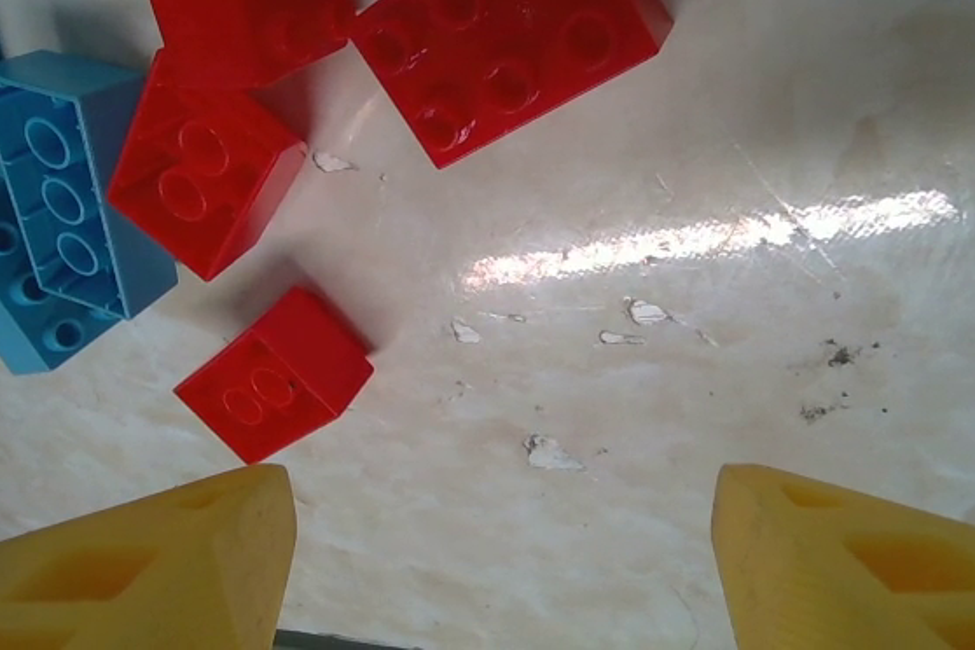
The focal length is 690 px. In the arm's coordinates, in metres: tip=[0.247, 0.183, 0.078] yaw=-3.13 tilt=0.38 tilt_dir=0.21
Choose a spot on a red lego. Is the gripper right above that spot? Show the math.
Red lego: pixel (248, 2)
Going straight down, the gripper lands at: (618, 250)
Error right in the picture ~ -0.061 m
Error up in the picture ~ 0.054 m
Picture right, in the arm's axes = (cos(yaw), sin(yaw)) = (cos(-3.13), sin(-3.13)) = (-1.000, -0.012)
Picture up, in the arm's axes = (-sin(yaw), cos(yaw)) = (0.012, -1.000)
Move = error right * picture right + error up * picture up = -0.061 * (-1.000, -0.012) + 0.054 * (0.012, -1.000) = (0.062, -0.053) m
Goal = tip + move = (0.247, 0.183) + (0.062, -0.053) = (0.309, 0.130) m
Length of the move = sqrt(0.062**2 + (-0.053)**2) = 0.082 m
Lined up (within 0.02 m)? 0.082 >= 0.02, so no
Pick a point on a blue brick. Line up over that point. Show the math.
Blue brick: pixel (58, 109)
Going straight down, the gripper lands at: (618, 250)
Error right in the picture ~ -0.128 m
Error up in the picture ~ 0.024 m
Picture right, in the arm's axes = (cos(yaw), sin(yaw)) = (cos(-3.13), sin(-3.13)) = (-1.000, -0.012)
Picture up, in the arm's axes = (-sin(yaw), cos(yaw)) = (0.012, -1.000)
Move = error right * picture right + error up * picture up = -0.128 * (-1.000, -0.012) + 0.024 * (0.012, -1.000) = (0.128, -0.022) m
Goal = tip + move = (0.247, 0.183) + (0.128, -0.022) = (0.375, 0.161) m
Length of the move = sqrt(0.128**2 + (-0.022)**2) = 0.130 m
Already lined up (within 0.02 m)? 0.130 >= 0.02, so no
